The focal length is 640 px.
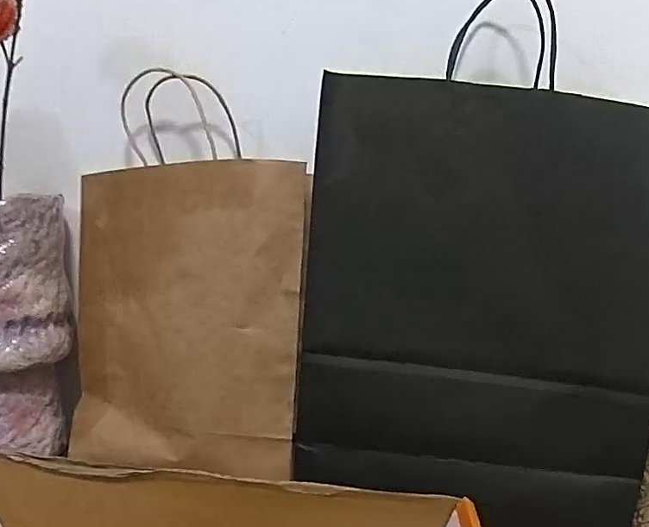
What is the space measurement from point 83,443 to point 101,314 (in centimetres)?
11.5

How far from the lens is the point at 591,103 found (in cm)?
40.5

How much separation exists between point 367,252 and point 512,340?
0.370ft

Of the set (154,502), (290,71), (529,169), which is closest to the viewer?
(154,502)

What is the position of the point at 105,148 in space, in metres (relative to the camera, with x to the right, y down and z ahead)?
(-0.199, -0.115, 0.574)

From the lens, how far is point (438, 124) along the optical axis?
42.6 cm

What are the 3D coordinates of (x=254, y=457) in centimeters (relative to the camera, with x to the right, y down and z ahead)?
(-5.4, 14.8, 47.4)

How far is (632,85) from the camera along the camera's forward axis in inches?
19.76

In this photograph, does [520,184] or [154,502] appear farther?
[520,184]

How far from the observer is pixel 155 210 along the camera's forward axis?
51.3 cm

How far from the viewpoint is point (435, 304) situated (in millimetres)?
425

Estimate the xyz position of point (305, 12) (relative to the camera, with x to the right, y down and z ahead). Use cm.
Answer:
(-1.3, -22.6, 54.0)

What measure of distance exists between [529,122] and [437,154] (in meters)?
0.067

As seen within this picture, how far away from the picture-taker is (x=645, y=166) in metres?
0.395

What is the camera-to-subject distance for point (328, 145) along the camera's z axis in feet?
1.435

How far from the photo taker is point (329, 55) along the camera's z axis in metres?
0.539

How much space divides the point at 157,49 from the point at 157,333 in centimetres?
26.7

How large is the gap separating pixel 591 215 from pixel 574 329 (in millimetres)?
78

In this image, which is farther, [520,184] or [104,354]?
[104,354]

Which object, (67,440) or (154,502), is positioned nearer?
(154,502)

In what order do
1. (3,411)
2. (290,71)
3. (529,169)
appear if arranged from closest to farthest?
(529,169) < (3,411) < (290,71)

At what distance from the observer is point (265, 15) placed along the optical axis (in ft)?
1.790

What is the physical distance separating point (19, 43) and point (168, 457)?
446 mm
